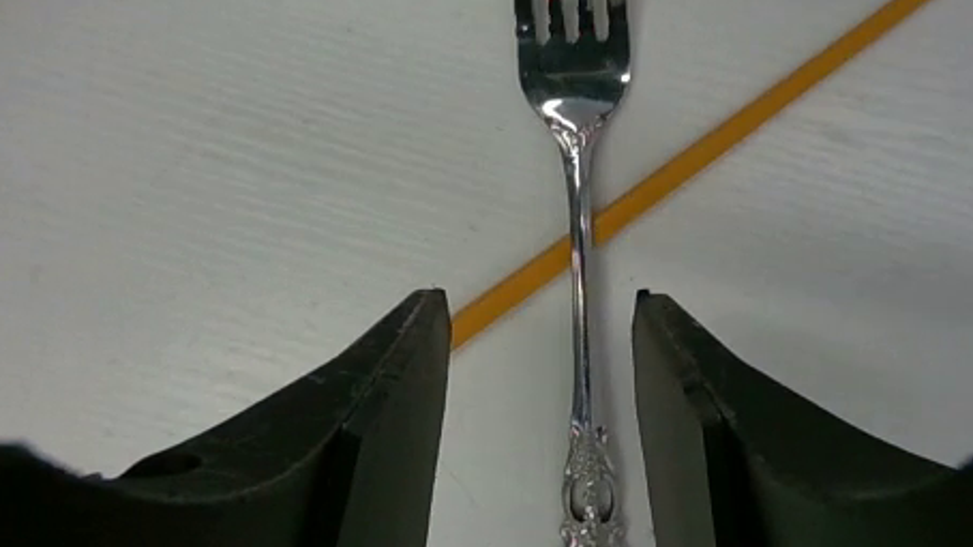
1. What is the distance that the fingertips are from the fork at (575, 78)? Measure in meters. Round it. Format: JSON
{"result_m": 0.07}
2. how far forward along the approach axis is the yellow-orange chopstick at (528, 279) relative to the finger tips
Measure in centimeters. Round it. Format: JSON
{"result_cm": 4}
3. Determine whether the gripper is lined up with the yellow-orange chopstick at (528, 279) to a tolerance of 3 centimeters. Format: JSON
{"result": false}
